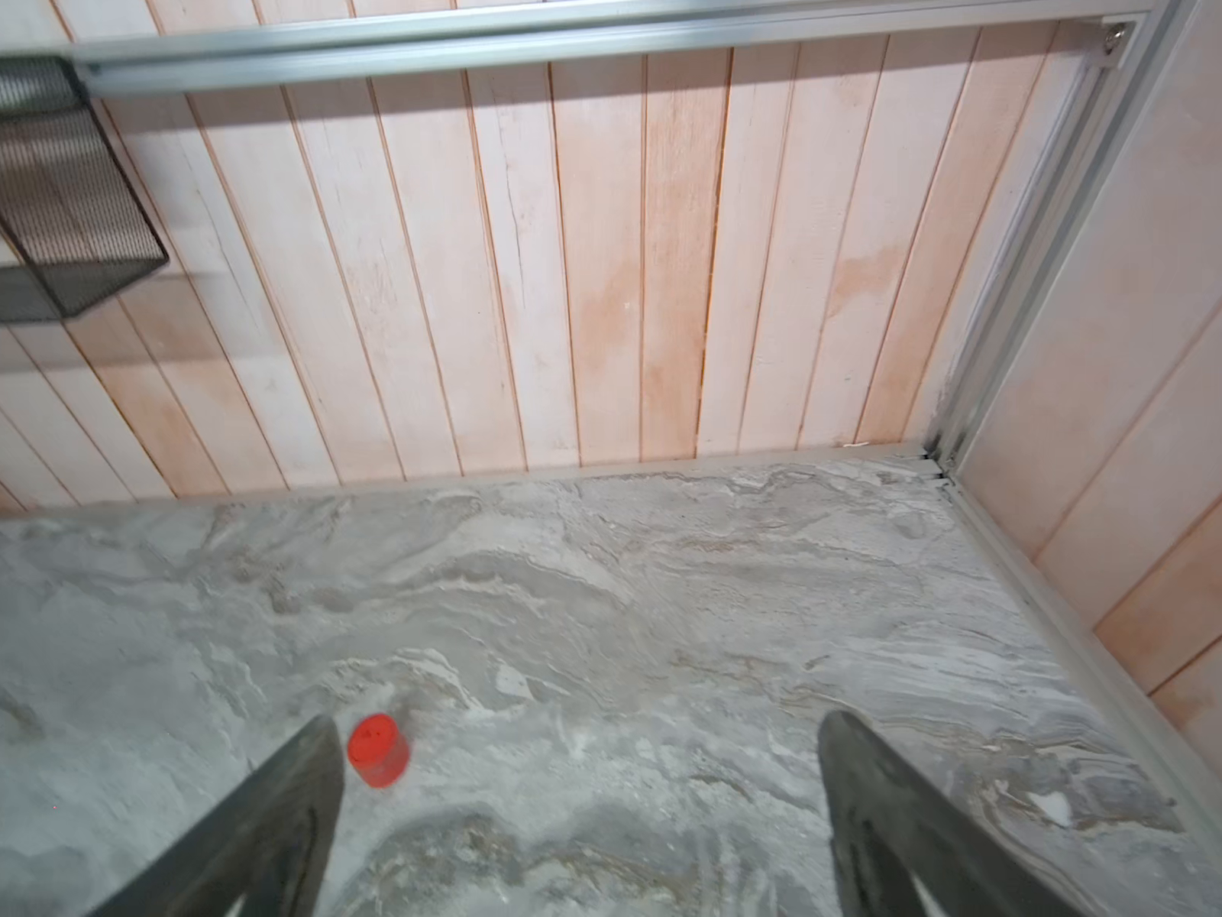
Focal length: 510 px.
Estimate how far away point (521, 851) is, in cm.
32.4
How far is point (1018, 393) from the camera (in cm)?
46.4
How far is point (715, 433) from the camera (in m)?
0.559
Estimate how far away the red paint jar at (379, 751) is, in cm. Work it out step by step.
Actual size ≈ 4.5 cm
Endpoints: (360, 722), (397, 779)
Size in pixels = √((397 - 360)² + (779 - 722)²) = 68 px
Distance = focal length × actual size / size in pixels = 510 × 4.5 / 68 = 33.8 cm
